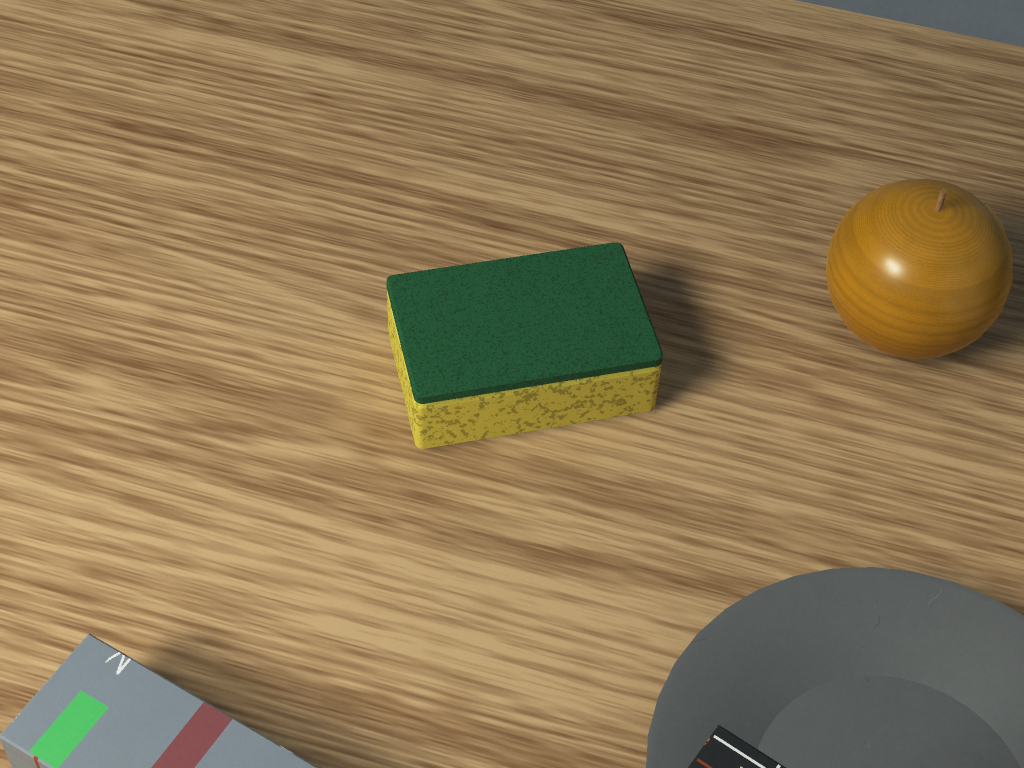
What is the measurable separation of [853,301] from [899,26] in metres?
0.231

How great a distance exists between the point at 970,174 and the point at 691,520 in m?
0.243

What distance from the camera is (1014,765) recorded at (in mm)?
582

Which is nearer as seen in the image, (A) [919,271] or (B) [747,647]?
(B) [747,647]

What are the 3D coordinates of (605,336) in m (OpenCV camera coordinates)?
(0.037, -0.019, 0.658)

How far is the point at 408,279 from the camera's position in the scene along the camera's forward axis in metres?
0.673

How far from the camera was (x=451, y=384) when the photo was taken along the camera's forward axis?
2.100ft

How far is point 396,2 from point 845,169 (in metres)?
0.241

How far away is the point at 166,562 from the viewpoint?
62.8cm

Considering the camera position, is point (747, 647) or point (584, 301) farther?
point (584, 301)

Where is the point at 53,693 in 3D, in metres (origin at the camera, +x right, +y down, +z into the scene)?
(-0.152, 0.103, 0.553)

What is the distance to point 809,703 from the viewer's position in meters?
0.595

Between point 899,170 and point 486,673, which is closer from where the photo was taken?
point 486,673

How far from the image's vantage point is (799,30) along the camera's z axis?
836mm

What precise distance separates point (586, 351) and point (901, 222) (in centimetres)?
13.5

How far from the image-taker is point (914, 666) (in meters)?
0.603

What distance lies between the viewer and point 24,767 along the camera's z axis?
55.3 centimetres
